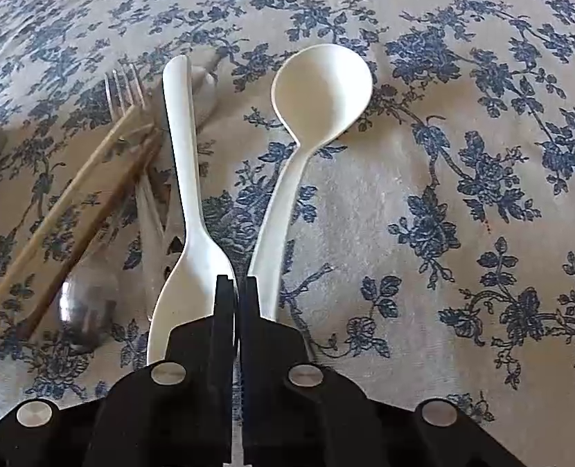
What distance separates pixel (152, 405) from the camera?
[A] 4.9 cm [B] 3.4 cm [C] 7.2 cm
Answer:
[C]
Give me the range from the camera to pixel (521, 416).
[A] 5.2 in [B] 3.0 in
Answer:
[A]
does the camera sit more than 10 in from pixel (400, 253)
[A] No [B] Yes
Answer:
[A]
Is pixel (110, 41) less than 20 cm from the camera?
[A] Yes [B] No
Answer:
[B]
